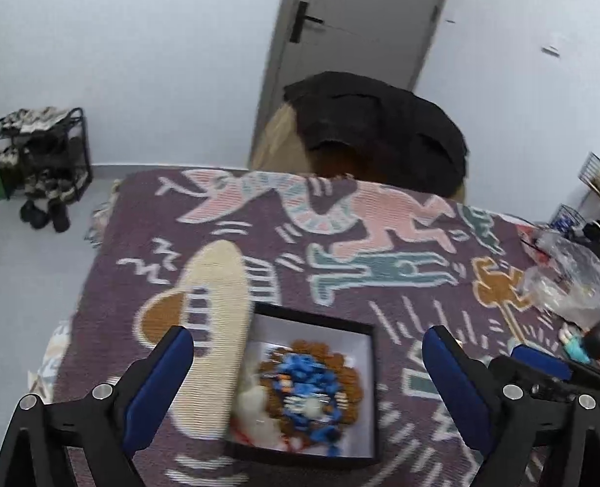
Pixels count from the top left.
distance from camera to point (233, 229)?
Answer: 37.7 centimeters
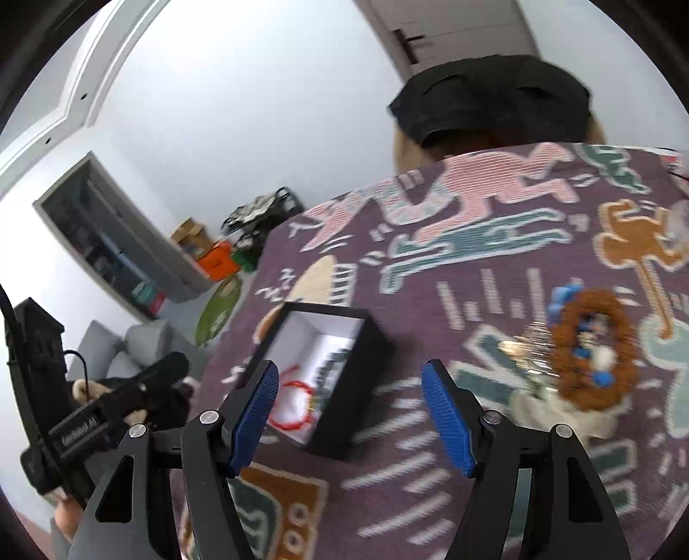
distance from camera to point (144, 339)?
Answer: 125.9 centimeters
